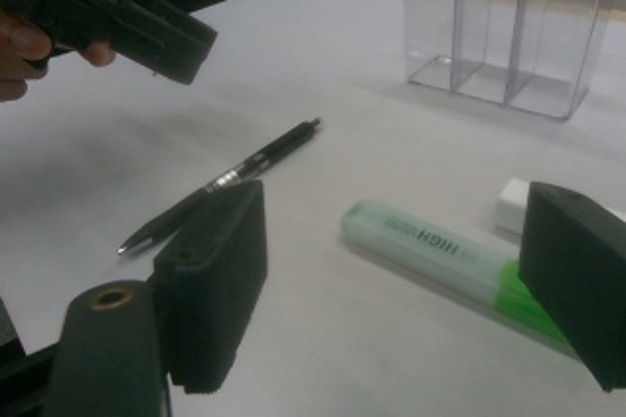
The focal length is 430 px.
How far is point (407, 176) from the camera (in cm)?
25.6
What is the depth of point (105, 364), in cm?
5.1
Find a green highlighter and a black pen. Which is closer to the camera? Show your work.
Green highlighter: at (472, 269), depth ≈ 18.2 cm
Black pen: at (164, 224), depth ≈ 22.8 cm
Comparison: 18.2 < 22.8
Closer: green highlighter
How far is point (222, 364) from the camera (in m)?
0.07
